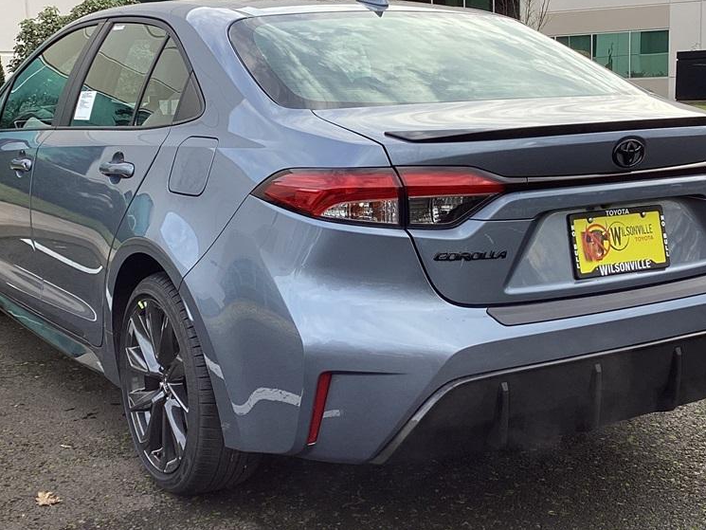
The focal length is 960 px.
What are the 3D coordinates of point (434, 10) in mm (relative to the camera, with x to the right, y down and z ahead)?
(318, -989, 3741)

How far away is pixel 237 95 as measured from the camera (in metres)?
2.92

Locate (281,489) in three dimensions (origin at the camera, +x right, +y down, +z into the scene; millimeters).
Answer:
(-235, 744, 3207)

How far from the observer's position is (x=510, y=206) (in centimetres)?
251

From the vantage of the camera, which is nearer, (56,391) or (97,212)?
(97,212)

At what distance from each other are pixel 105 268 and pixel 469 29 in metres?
1.58

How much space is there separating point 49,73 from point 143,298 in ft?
5.29

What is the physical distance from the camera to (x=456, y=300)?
2501 millimetres

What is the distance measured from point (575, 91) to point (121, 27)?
69.4 inches

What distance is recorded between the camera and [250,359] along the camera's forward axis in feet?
8.60

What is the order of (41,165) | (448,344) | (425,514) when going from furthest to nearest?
(41,165)
(425,514)
(448,344)

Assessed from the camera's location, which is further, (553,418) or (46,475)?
(46,475)

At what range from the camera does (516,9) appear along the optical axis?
92.5ft

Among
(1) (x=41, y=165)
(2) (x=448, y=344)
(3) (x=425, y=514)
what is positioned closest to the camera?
(2) (x=448, y=344)

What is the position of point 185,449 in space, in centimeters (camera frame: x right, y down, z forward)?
(-52, 57, 298)

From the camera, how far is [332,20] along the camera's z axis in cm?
338

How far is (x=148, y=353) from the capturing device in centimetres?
318

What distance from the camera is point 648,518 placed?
116 inches

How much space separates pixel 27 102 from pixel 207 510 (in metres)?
2.23

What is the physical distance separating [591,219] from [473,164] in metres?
0.41

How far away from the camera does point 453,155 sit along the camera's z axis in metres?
2.47

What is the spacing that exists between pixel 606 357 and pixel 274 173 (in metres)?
1.02
